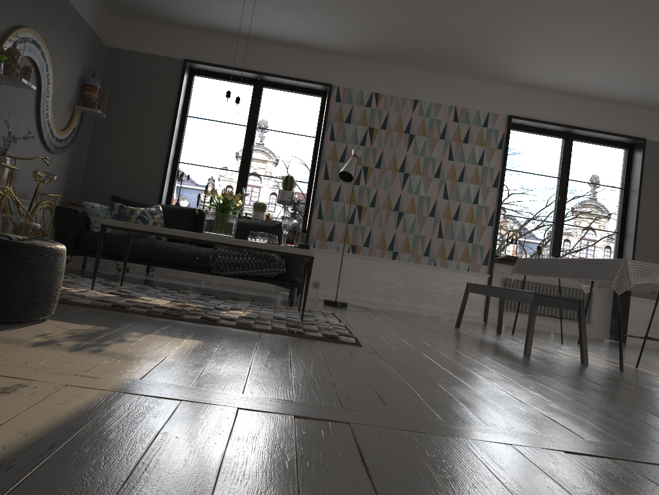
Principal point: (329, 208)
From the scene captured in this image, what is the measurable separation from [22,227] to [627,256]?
22.4 ft

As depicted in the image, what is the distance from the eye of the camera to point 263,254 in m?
5.13

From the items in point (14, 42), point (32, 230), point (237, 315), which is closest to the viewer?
point (237, 315)

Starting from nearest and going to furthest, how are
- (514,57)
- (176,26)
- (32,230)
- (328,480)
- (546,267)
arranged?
(328,480) < (32,230) < (546,267) < (514,57) < (176,26)

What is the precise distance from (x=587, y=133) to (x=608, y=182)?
36.3 metres

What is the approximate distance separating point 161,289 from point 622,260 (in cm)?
357

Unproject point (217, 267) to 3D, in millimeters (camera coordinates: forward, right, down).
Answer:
(5065, -993, 521)

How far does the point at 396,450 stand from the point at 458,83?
6360mm

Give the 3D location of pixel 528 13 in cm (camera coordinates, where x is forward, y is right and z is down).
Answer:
(529, 185, -181)

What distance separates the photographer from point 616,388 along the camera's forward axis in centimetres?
312

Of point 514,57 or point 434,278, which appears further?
point 434,278

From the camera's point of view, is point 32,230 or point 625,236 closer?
point 32,230

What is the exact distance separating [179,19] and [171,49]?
424 mm

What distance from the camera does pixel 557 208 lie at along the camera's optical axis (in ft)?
24.2

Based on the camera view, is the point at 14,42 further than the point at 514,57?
No

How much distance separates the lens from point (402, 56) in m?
6.80

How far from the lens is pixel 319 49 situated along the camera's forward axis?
7.00m

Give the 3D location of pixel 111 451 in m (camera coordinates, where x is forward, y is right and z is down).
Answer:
(1.14, -0.44, 0.49)

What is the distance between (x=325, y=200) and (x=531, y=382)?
434 cm

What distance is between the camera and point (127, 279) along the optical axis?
5.44 metres

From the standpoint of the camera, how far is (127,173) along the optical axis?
6790 mm

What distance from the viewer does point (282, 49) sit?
707 cm

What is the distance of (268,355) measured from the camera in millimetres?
2491
